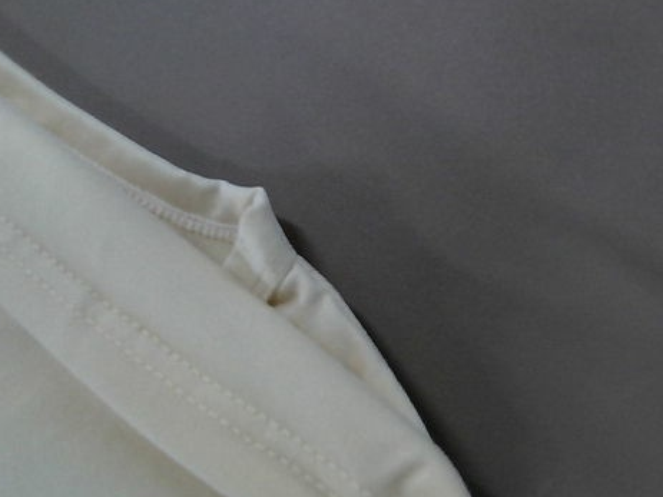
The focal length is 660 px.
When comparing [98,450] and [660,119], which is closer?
[660,119]

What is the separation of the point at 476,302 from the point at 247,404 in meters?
0.067

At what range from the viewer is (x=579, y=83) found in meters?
0.173

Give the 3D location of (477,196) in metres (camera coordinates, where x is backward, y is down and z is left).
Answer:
(-0.179, -0.014, -0.040)

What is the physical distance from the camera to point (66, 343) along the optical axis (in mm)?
190

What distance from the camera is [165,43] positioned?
0.195 metres

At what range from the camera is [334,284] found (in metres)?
0.188

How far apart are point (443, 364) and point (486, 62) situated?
0.083m

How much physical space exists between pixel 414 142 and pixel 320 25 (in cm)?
4.3

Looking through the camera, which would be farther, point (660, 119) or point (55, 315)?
point (55, 315)

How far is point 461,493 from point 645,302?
69 mm

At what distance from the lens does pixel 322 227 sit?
0.188m

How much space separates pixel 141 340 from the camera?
0.182m

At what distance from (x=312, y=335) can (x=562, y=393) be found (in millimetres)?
69

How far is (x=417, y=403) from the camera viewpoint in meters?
0.184

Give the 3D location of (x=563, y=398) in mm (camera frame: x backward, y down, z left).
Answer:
(-177, 41, -62)

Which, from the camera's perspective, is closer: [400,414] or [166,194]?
[400,414]

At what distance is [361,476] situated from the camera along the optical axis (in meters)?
0.163

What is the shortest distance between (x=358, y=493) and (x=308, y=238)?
7.0 cm

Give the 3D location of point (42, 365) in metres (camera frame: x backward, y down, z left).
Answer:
(-0.197, 0.035, 0.086)

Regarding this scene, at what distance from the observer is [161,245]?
0.602ft
